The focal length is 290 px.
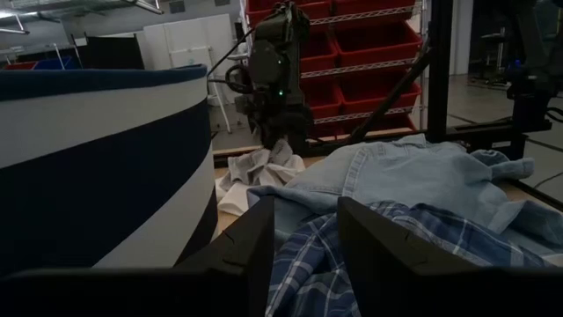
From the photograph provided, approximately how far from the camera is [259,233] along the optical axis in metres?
0.074

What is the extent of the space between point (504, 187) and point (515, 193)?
0.025 metres

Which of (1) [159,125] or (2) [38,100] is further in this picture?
(1) [159,125]

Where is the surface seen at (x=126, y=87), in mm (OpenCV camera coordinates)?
(-90, -42, 161)

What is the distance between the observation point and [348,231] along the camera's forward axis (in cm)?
9.4

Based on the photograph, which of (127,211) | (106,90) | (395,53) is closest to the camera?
(106,90)

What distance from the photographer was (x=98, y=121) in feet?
0.482

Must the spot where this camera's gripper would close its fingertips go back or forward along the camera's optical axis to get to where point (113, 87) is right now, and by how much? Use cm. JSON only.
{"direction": "forward", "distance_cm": 4.2}

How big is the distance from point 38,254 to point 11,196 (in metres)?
0.030

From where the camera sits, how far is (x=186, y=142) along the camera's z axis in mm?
238

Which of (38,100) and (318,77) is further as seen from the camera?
(318,77)

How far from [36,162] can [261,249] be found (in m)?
0.112

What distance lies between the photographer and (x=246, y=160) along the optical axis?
64.0cm

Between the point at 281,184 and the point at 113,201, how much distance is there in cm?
42.8

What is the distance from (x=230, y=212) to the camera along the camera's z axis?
1.731 feet

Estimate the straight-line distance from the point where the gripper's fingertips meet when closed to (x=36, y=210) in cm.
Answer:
11.9

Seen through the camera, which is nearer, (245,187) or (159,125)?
(159,125)

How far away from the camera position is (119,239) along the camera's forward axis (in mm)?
172

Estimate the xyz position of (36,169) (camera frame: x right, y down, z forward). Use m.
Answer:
(-0.106, 0.003, 0.120)

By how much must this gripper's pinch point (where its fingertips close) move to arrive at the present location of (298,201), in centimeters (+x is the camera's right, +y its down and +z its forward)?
(1.0, 3.6, 28.4)

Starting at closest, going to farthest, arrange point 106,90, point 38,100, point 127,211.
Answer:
1. point 38,100
2. point 106,90
3. point 127,211

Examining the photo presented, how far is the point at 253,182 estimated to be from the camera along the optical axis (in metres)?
0.596

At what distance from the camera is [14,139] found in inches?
4.36

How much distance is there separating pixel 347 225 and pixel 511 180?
1.845 ft

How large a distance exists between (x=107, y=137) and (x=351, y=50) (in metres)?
2.136

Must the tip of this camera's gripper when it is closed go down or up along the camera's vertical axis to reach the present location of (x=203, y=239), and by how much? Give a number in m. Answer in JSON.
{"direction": "down", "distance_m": 0.062}

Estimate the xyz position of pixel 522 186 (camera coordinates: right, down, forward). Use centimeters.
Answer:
(40.5, 4.2, 47.9)
